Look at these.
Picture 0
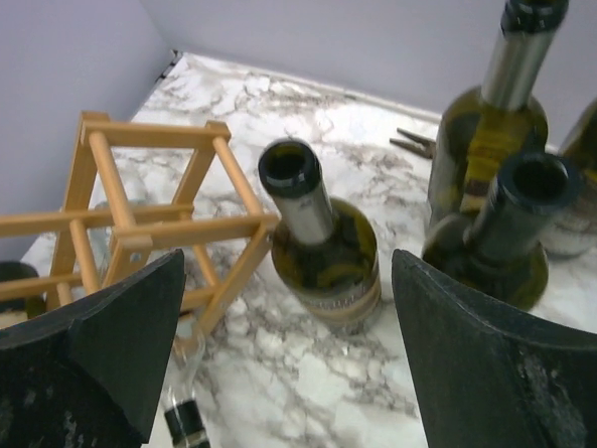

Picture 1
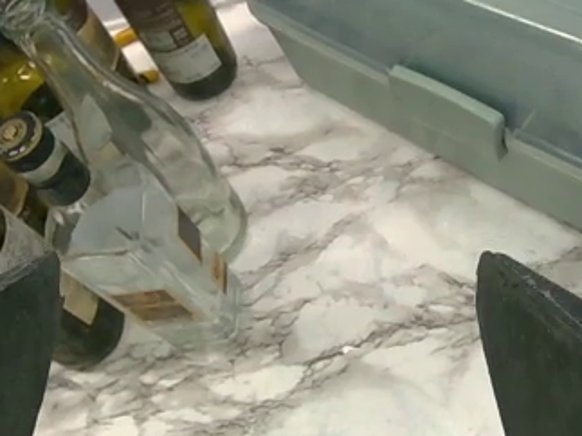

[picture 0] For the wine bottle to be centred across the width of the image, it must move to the left.
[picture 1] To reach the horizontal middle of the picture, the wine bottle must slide right.
